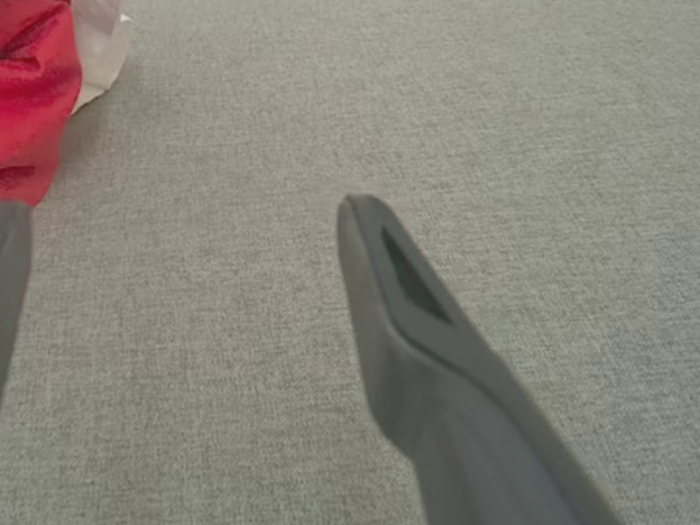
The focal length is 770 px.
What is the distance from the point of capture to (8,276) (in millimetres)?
92

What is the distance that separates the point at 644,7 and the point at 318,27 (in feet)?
0.512

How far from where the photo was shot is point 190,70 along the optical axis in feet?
1.084

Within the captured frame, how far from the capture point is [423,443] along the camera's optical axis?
0.085 meters

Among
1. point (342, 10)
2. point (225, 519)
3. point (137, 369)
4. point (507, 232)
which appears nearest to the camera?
point (225, 519)

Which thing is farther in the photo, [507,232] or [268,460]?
[507,232]

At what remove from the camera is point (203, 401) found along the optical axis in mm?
205

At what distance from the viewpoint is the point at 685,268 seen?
0.245m

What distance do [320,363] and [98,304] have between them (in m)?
0.070

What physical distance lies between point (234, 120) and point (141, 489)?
0.157 m

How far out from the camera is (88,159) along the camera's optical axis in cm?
27.5

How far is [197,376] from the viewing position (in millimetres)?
210

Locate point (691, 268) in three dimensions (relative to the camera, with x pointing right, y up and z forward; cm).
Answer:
(9.9, -0.1, 24.5)

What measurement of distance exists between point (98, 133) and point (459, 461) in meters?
0.251

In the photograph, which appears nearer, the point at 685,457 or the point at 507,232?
the point at 685,457

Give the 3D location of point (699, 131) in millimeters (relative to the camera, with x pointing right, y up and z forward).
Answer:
(125, 49, 297)

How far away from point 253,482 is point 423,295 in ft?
0.367

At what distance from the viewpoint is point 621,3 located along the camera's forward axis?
0.386 meters

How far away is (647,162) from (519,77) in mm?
68

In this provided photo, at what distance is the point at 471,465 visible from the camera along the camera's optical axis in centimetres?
7.6

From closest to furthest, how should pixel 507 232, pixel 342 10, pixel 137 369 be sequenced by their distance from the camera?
pixel 137 369 < pixel 507 232 < pixel 342 10

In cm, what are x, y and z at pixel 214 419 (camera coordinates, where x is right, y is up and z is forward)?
(-3.6, -4.2, 20.1)

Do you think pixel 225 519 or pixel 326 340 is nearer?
pixel 225 519
